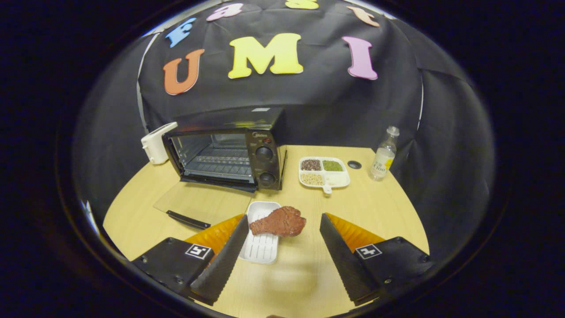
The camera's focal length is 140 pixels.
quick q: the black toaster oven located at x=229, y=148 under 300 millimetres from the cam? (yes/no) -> no
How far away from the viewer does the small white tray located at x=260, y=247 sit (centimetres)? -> 21.6
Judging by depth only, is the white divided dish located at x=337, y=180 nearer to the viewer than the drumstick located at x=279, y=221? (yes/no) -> no
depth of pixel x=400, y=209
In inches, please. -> 11.3
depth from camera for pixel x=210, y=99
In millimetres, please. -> 566
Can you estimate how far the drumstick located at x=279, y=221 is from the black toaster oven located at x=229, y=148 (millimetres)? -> 385
